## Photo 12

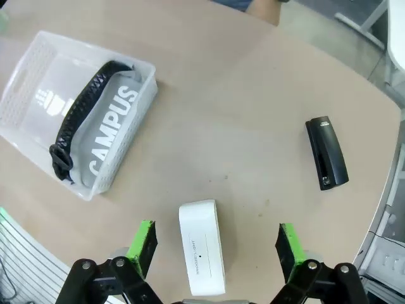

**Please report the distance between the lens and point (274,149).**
34.3 cm.

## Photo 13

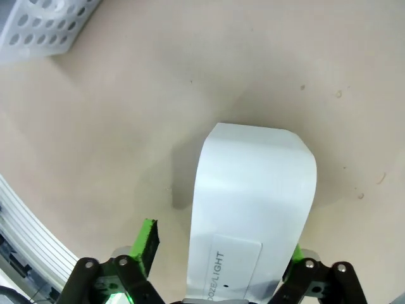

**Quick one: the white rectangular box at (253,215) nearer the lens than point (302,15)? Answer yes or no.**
Yes.

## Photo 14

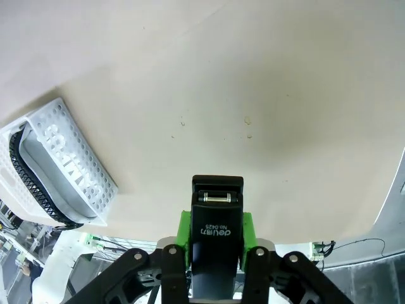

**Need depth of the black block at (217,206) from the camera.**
11.7 cm.

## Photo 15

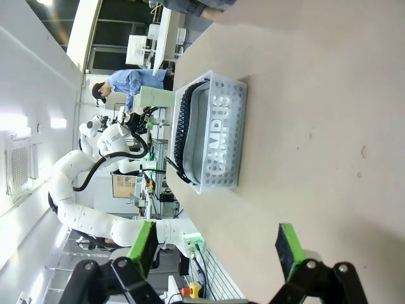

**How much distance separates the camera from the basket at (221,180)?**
40.8 cm.

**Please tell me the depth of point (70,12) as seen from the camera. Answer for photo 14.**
20.6 cm.

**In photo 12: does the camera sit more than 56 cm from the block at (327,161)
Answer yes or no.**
No.

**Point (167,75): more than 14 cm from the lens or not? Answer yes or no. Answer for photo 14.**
Yes.

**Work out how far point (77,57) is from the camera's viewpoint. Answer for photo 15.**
391.6 cm.

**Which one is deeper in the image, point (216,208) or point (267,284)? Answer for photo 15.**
Point (216,208).

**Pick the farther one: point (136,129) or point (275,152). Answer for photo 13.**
Point (136,129).

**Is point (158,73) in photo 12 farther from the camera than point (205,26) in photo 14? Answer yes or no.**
Yes.

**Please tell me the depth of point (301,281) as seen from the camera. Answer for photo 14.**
8.4 cm.

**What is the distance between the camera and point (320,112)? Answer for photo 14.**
22.6 cm.

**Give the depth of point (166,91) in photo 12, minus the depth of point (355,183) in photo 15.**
19.1 cm.

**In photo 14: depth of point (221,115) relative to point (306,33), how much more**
7.8 cm.

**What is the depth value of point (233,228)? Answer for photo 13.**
8.5 cm.

